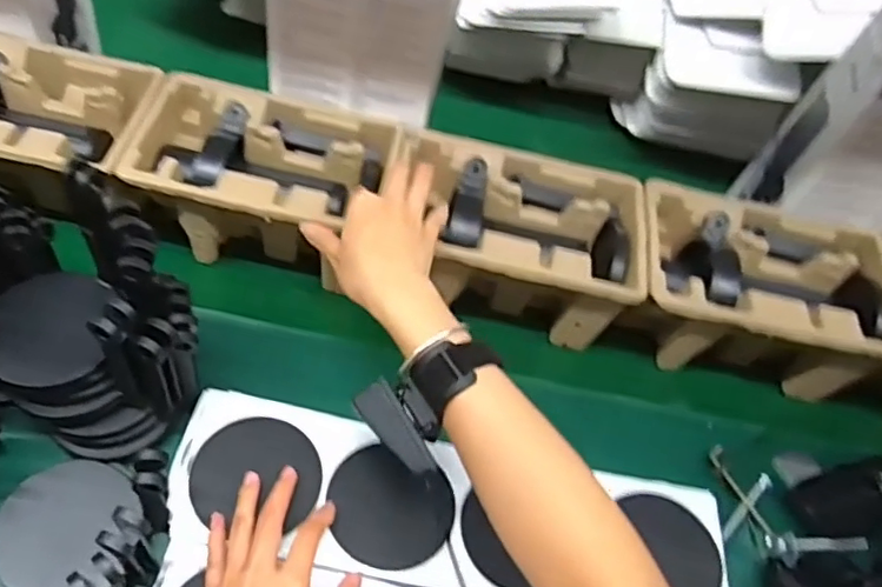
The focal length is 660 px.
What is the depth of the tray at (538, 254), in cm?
61.7
